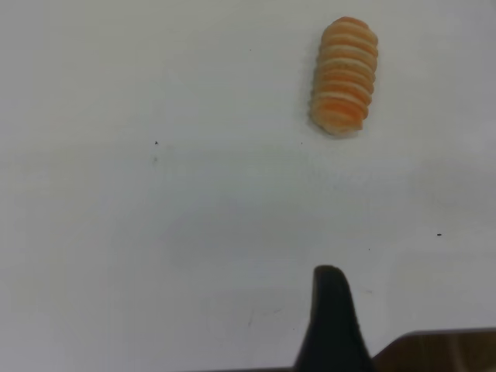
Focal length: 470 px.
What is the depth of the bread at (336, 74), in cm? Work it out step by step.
Actual size ≈ 6.3 cm
Edges: (316, 72), (374, 80)
Size in the image = √((374 − 316)² + (80 − 72)²) = 59 px
Distance from the camera = focal length × actual size ÷ size in the image = 470 × 6.3 ÷ 59 = 50.2 cm
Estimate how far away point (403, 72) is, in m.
0.545
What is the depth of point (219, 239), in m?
0.457
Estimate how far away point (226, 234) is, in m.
0.459
